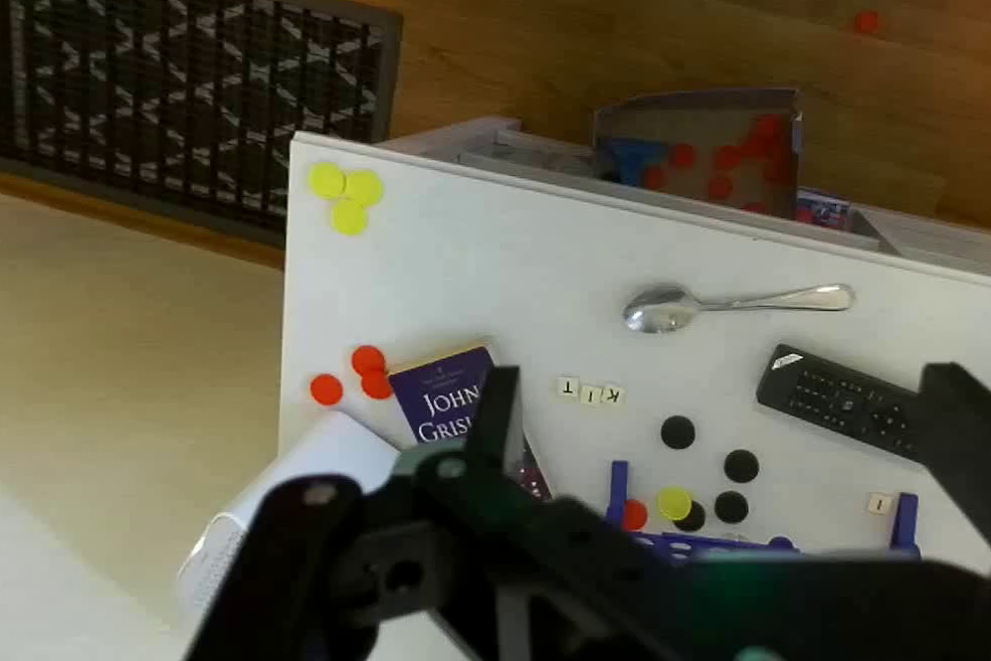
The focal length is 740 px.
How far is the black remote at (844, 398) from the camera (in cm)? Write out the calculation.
Real size: about 5.7 cm
Endpoints: (832, 431), (855, 371)
Size in pixels = sqrt((855 - 832)^2 + (431 - 371)^2) = 64 px
Depth = focal length * real size / size in pixels = 740 * 5.7 / 64 = 65.9 cm
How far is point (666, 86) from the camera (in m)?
1.182
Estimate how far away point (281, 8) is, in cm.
128.2
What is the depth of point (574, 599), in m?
0.082
